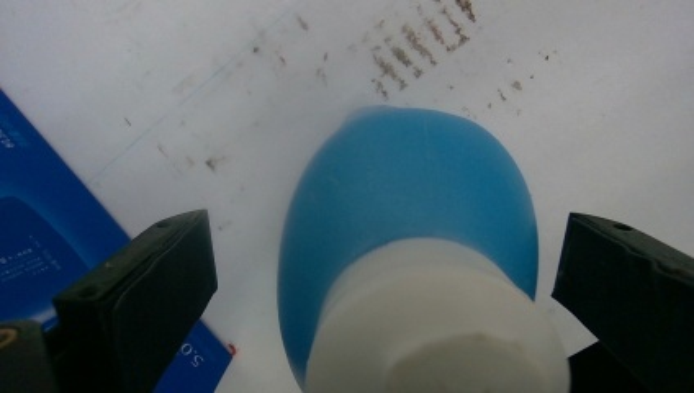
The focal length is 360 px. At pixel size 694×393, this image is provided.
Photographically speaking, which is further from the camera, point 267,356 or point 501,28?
point 267,356

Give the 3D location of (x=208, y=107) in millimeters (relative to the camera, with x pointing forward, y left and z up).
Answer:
(220, 86, 56)

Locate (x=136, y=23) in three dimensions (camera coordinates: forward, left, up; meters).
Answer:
(0.211, 0.126, 0.104)

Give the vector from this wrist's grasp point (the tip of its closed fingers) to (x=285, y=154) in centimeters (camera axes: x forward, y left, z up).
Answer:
(11.2, 4.9, 3.4)

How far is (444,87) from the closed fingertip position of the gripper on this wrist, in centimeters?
13.5

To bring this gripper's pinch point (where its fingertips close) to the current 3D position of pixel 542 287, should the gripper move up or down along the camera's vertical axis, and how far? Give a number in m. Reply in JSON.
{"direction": "down", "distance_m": 0.054}

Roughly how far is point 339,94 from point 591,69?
151 millimetres

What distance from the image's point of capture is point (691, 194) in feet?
0.738

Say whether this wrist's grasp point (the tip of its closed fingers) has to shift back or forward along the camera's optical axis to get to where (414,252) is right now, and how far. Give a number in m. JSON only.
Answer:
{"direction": "back", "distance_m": 0.067}

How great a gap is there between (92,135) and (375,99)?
7.17 inches

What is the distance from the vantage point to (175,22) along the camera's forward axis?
211 mm

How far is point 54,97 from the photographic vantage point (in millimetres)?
222

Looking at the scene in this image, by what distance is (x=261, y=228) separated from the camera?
9.32 inches

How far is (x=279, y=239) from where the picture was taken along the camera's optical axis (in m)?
0.238

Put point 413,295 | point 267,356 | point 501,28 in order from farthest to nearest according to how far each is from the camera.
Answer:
point 267,356
point 501,28
point 413,295

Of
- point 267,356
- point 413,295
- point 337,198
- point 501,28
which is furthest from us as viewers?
point 267,356

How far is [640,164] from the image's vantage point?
0.727ft

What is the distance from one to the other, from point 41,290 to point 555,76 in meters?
0.299

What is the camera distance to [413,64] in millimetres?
212

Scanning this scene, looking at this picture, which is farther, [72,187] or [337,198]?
[72,187]

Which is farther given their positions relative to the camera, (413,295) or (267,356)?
(267,356)

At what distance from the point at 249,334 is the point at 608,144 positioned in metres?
0.270

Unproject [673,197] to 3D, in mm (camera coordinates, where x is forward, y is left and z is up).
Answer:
(226, -209, 0)

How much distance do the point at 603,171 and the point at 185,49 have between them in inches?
10.62

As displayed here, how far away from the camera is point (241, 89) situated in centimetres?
21.8

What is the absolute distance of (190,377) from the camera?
21.5 cm
